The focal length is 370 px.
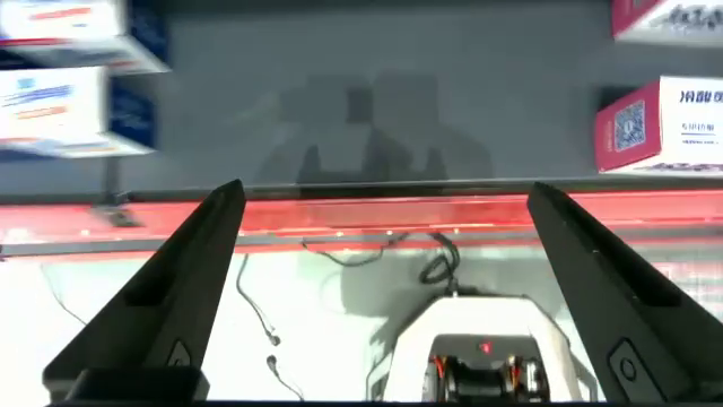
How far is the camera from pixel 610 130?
0.25 meters

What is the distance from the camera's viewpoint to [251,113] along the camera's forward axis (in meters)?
0.26

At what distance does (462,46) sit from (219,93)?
179 millimetres

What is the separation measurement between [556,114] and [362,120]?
0.14m

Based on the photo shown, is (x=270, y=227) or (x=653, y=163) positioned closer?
(x=653, y=163)

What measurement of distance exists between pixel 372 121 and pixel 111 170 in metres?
0.19

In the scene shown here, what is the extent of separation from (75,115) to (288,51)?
0.14 meters

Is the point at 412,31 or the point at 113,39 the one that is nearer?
the point at 113,39

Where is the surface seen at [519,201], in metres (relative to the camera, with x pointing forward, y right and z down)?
(0.259, 0.108, -0.005)

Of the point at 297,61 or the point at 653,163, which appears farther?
the point at 297,61

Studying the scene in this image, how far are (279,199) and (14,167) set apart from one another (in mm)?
188

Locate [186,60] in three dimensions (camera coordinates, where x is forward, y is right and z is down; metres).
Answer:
(0.270, -0.129, -0.109)

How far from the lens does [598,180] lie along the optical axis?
25.7 cm

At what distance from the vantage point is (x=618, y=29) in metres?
0.26

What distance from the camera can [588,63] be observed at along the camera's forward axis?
0.881ft

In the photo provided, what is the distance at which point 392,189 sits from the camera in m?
0.26

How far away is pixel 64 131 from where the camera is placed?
0.21 metres

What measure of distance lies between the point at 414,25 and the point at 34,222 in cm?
31.3

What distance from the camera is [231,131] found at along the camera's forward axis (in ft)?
0.86

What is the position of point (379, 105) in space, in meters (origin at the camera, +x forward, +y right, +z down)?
(0.264, 0.011, -0.074)

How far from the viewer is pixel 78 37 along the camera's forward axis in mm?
217
